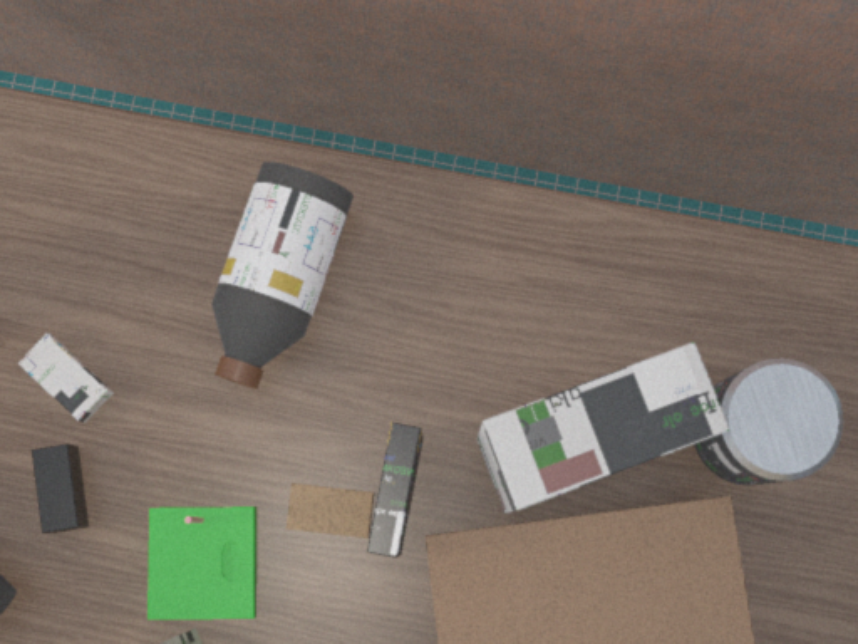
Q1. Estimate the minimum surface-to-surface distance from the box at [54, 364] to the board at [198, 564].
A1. Approx. 75 millimetres.

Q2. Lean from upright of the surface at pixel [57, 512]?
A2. Approx. 90 degrees.

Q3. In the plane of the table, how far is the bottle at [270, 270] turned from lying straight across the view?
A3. Approx. 71 degrees.

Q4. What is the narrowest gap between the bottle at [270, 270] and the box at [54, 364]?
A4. Approx. 76 millimetres.

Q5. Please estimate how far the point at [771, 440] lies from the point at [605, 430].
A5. Approx. 125 millimetres.

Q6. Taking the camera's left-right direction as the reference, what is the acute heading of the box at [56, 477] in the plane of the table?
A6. Approx. 80 degrees.

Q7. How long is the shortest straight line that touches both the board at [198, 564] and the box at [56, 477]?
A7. Approx. 43 millimetres.

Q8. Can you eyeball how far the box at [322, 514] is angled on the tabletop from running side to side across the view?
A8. Approx. 6 degrees.

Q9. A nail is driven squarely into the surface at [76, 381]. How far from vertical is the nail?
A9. Approx. 0 degrees.

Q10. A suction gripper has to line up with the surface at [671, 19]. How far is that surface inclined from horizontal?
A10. Approx. 90 degrees.

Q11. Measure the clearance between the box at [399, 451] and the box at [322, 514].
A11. Approx. 5 millimetres.

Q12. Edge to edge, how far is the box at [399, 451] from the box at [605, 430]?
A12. Approx. 36 millimetres.

